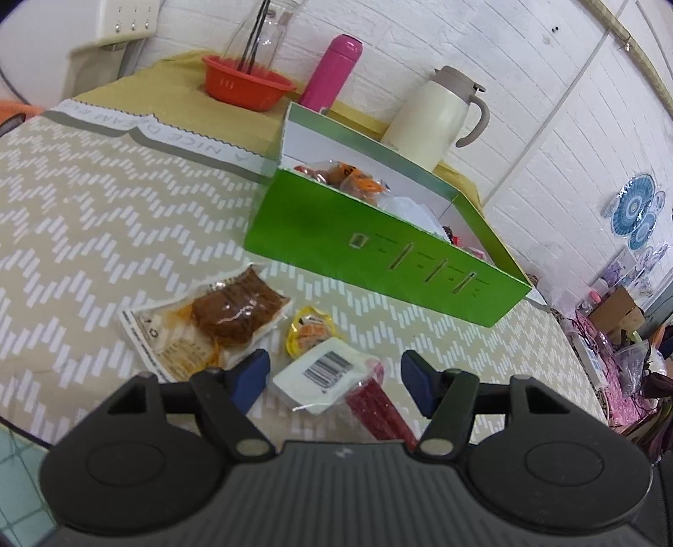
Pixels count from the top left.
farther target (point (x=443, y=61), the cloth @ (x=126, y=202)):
point (x=443, y=61)
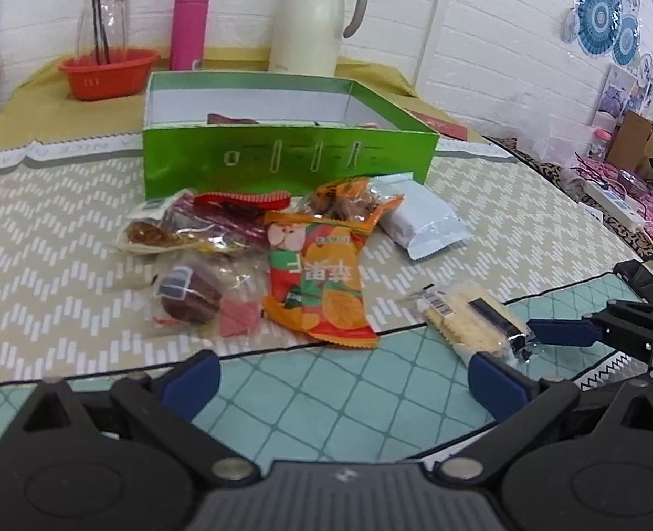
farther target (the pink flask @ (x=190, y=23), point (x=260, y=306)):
pink flask @ (x=190, y=23)
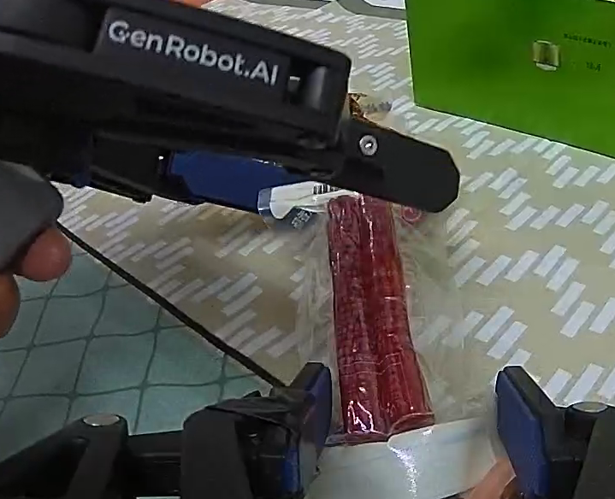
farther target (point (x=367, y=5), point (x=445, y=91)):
point (x=367, y=5)
